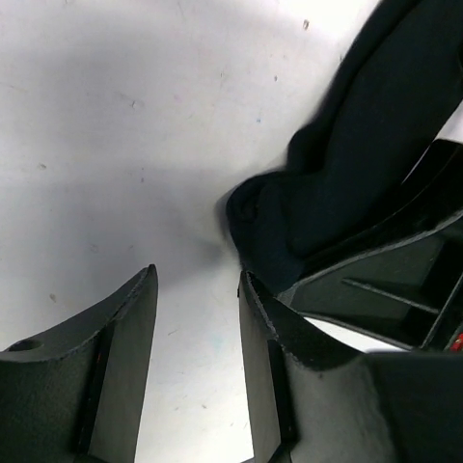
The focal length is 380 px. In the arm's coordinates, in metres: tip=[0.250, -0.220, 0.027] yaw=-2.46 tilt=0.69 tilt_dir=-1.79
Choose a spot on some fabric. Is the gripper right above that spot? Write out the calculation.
Fabric: at (397, 87)
Spot straight below the gripper: (175, 257)
Gap right in the picture ~ 0.118 m
Gap up in the picture ~ 0.065 m
Picture right, in the arm's axes = (cos(yaw), sin(yaw)) = (cos(-2.46), sin(-2.46)) = (-0.777, -0.630)
Picture up, in the arm's axes = (-sin(yaw), cos(yaw)) = (0.630, -0.777)
Move = gap right * picture right + gap up * picture up = 0.118 * (-0.777, -0.630) + 0.065 * (0.630, -0.777) = (-0.051, -0.125) m
New position = tip + move = (0.250, -0.220) + (-0.051, -0.125) = (0.199, -0.345) m
Distance to move = sqrt((-0.051)**2 + (-0.125)**2) = 0.135 m
Lined up (within 0.02 m)? 0.135 >= 0.02, so no
